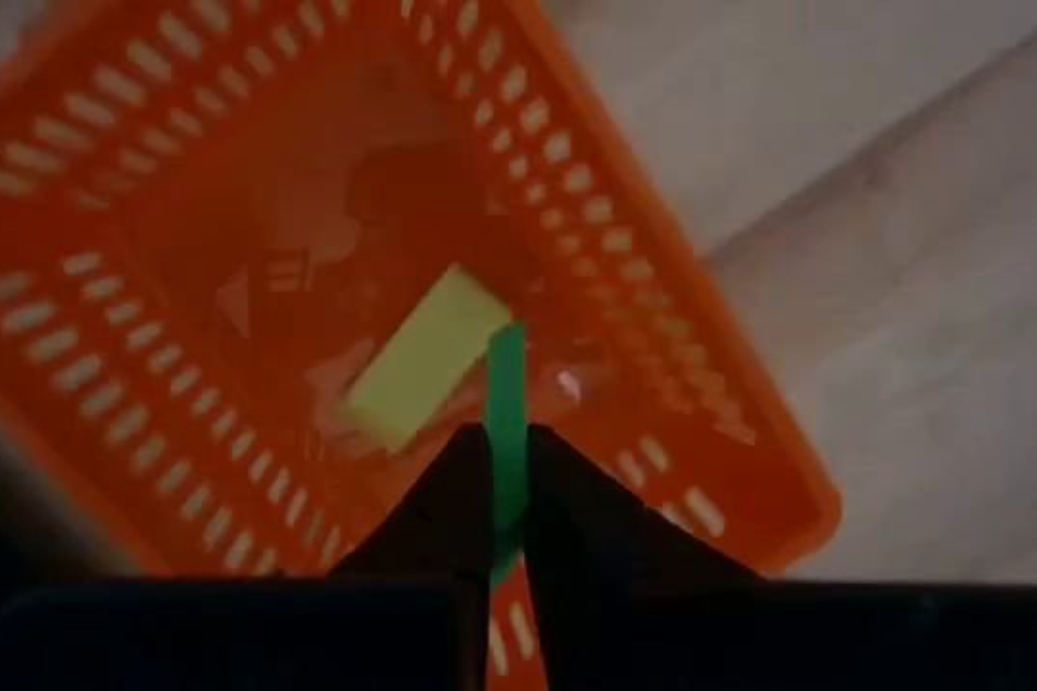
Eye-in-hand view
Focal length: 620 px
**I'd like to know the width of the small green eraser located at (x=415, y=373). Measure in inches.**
0.8 in.

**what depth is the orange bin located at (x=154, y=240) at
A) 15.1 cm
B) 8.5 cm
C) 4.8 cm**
A

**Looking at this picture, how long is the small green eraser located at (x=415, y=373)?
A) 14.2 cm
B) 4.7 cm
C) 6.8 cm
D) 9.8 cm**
B

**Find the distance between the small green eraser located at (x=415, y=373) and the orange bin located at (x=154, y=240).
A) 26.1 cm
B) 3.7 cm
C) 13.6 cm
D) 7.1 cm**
D

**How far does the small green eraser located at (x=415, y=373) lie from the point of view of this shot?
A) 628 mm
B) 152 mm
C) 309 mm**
B

